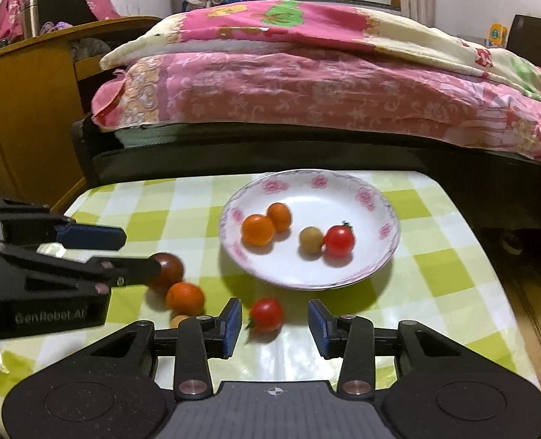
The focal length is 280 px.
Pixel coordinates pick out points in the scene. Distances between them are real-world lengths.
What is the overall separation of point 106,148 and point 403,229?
47.1 cm

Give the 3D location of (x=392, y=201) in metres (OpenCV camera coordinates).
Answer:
(0.154, -0.025, 0.331)

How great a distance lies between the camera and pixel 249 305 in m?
0.238

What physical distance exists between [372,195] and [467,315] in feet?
0.548

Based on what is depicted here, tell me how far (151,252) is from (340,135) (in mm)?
288

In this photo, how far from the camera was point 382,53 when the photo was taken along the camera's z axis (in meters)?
0.324

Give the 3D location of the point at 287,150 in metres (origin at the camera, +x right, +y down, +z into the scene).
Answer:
(0.023, -0.095, 0.374)

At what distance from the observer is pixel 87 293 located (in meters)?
0.110

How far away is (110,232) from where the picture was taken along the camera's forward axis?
6.87 inches

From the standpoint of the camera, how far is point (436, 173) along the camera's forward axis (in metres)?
0.371

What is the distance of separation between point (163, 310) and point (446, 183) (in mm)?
429

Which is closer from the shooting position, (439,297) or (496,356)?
(496,356)

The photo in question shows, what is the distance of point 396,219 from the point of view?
25.7 centimetres

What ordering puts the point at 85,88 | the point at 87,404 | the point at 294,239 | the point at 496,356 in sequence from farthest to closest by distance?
1. the point at 85,88
2. the point at 294,239
3. the point at 496,356
4. the point at 87,404

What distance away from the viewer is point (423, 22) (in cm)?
181.0

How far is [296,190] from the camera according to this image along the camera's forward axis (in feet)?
1.116

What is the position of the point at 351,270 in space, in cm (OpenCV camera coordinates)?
(7.4, 4.7, 24.6)

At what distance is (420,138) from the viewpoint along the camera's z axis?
0.355 meters

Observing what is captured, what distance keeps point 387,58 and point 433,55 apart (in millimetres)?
88

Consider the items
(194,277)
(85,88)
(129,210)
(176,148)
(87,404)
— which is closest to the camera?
(87,404)

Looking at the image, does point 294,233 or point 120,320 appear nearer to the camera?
point 120,320

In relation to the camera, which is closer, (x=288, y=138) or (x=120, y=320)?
(x=120, y=320)

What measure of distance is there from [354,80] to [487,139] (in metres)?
0.239
